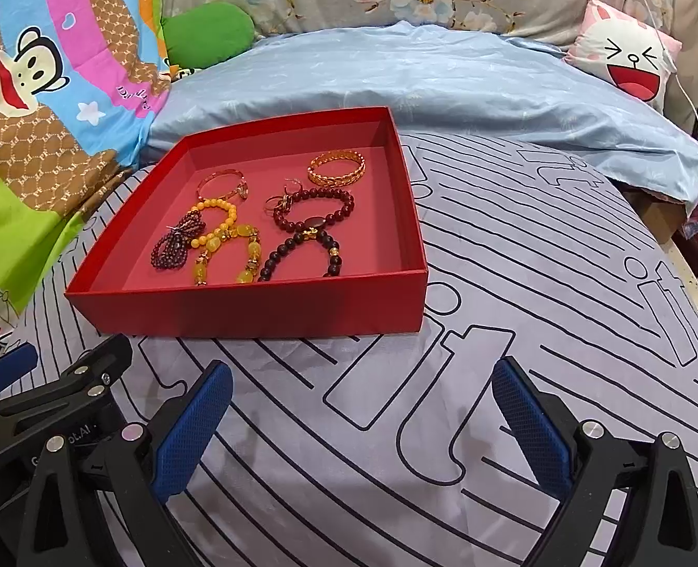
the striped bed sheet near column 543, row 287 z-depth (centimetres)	18.5
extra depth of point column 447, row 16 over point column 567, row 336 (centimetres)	65.4
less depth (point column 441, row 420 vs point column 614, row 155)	point column 441, row 420
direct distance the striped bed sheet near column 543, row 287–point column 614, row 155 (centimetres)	40.8
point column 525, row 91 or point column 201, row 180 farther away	point column 525, row 91
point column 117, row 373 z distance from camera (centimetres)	12.1
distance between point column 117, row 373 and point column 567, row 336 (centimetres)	24.5
